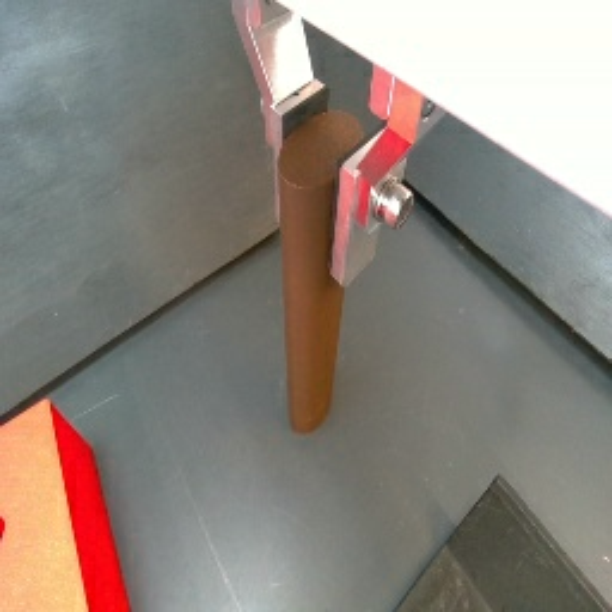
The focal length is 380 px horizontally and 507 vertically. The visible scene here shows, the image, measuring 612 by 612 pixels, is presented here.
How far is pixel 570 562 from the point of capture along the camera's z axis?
0.17 m

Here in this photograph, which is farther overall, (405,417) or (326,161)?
(405,417)

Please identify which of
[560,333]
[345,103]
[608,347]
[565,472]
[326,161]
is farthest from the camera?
[345,103]

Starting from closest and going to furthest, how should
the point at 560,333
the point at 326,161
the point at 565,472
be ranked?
the point at 326,161 < the point at 565,472 < the point at 560,333

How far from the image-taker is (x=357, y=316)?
0.28 meters

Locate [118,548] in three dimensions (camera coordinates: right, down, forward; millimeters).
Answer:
(-100, 100, 206)

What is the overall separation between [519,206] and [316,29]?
0.20 meters

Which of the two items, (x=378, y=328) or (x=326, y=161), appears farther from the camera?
(x=378, y=328)

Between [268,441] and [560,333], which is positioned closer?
[268,441]

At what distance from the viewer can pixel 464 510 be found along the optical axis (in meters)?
0.21

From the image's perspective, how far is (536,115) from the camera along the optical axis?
6.3cm

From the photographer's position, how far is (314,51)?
0.31m

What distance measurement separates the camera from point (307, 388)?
0.20 meters

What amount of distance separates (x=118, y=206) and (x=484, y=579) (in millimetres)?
276

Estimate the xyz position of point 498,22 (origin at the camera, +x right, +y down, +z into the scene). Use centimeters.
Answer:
(3.4, -3.7, 6.3)

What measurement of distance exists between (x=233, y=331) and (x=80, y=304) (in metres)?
0.10

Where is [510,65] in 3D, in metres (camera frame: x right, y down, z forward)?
(0.036, -0.031, 0.064)

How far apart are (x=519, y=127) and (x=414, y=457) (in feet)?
0.61

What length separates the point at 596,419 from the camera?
9.18 inches

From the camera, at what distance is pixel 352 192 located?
113mm

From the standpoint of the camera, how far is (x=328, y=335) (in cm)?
17.5

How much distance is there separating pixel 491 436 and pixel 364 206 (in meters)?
0.17
